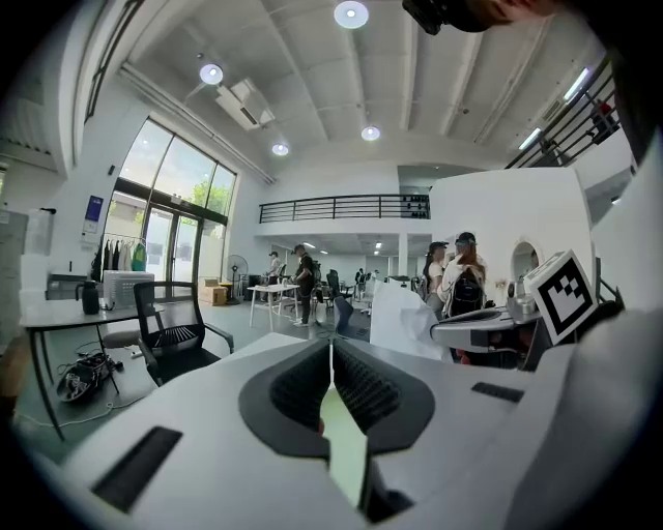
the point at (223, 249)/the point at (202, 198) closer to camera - the point at (202, 198)
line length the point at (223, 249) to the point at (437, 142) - 8.9 m
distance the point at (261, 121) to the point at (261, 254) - 4.9 m
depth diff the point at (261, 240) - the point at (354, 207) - 1.1 m
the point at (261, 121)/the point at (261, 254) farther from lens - the point at (261, 254)
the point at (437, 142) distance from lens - 4.5 m
